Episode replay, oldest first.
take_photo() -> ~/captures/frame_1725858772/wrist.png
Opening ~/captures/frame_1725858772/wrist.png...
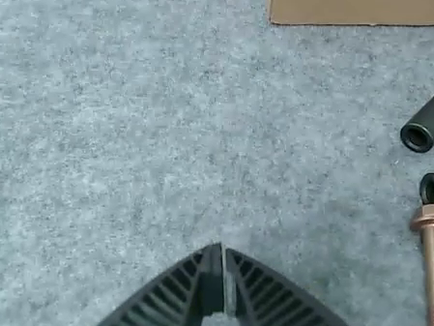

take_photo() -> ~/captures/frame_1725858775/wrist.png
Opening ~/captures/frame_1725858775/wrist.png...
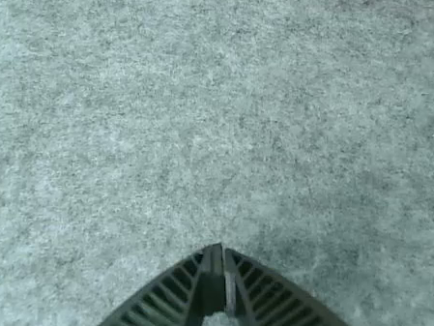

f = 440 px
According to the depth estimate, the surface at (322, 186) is 7.7 in from the camera.
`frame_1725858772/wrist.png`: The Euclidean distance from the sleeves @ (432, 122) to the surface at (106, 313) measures 7.0 in.
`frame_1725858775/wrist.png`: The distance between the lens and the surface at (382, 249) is 7.1 in.
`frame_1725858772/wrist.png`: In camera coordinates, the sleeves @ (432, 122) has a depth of 8.5 in.
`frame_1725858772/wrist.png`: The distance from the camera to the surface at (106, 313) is 7.0 in.
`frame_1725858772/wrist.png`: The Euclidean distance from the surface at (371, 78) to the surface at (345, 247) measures 4.4 in.
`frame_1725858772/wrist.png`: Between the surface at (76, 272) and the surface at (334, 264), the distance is 4.4 in.
